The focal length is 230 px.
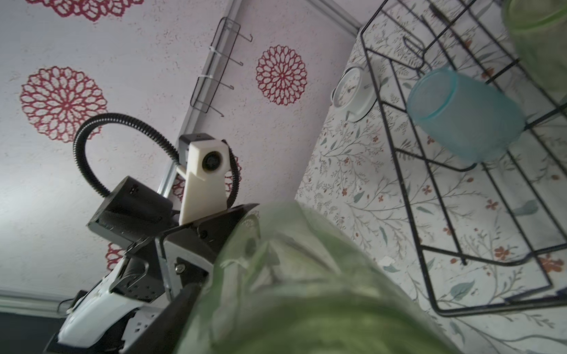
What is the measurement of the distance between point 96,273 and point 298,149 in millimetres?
673

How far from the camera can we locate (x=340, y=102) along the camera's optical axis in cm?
57.2

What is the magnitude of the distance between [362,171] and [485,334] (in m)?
0.297

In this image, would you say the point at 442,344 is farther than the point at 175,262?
No

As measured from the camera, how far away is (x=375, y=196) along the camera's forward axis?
1.397ft

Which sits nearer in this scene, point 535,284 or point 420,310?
point 535,284

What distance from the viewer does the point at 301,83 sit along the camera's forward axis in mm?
744

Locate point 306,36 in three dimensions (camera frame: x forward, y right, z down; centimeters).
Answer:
(72.2, 7.5, -42.4)

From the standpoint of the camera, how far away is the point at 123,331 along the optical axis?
1.158ft

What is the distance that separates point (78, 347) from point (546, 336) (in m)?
0.545

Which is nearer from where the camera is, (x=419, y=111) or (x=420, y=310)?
(x=419, y=111)

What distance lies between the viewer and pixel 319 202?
1.954 ft

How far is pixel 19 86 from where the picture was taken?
550 millimetres

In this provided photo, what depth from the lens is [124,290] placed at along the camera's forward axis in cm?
31.1

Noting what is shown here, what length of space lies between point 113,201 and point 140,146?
0.448 m

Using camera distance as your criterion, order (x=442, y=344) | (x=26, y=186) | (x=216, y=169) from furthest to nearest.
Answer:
1. (x=26, y=186)
2. (x=216, y=169)
3. (x=442, y=344)

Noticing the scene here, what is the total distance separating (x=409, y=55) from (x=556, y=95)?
0.281 m

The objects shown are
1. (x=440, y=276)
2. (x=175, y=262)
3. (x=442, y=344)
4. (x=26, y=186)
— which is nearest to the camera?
(x=442, y=344)

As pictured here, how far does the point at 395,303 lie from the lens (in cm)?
8.3

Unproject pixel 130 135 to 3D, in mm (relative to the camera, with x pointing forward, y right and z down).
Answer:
(630, -406, -106)

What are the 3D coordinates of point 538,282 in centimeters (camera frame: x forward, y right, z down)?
(20.7, 23.6, 9.1)

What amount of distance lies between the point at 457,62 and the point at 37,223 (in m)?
0.977

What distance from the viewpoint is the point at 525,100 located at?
252mm
